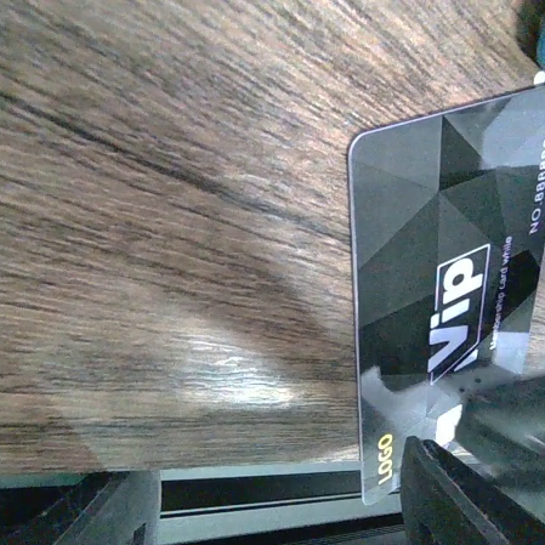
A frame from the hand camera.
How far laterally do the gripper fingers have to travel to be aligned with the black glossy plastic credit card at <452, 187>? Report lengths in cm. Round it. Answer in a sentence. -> Centering the tool tip on the black glossy plastic credit card at <452, 187> calls for a sideways translation of 3 centimetres right.
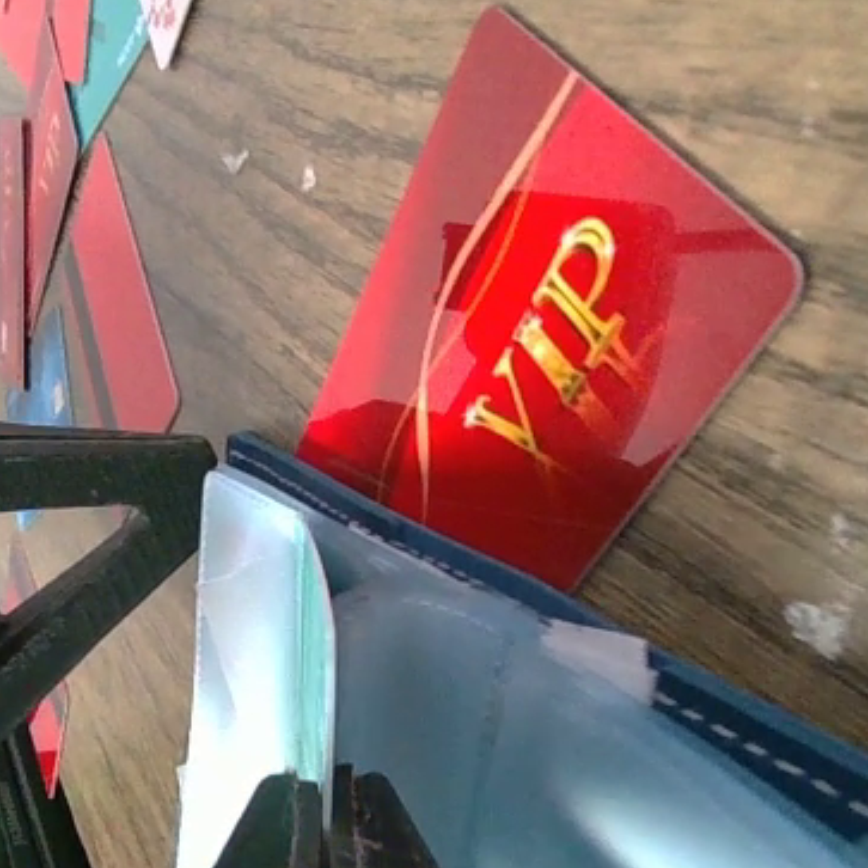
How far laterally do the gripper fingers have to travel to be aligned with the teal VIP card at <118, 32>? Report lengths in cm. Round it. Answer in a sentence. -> Centering the tool tip on the teal VIP card at <118, 32> calls for a sideways translation of 5 centimetres left.
